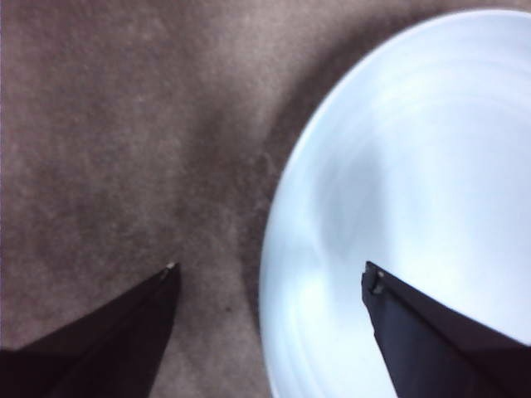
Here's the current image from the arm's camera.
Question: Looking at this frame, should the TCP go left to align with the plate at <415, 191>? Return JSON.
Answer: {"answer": false}

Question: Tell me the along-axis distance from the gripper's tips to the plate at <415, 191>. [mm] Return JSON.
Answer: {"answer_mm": 33}

